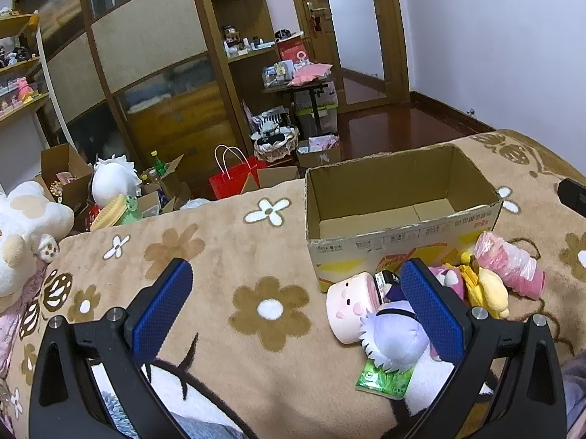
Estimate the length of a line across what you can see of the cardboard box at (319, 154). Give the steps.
Actual size ≈ 24.4 cm
Endpoints: (297, 154), (340, 154)
Apparent size = 340 − 297 = 43 px
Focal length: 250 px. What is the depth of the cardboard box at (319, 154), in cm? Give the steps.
Distance from the camera = focal length × actual size ÷ apparent size = 250 × 24.4 ÷ 43 = 141.9 cm
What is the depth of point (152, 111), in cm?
127.8
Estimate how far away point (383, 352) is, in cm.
17.7
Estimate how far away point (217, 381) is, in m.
0.226
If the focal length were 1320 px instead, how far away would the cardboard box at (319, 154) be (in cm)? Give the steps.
Distance from the camera = focal length × actual size ÷ apparent size = 1320 × 24.4 ÷ 43 = 749.0 cm
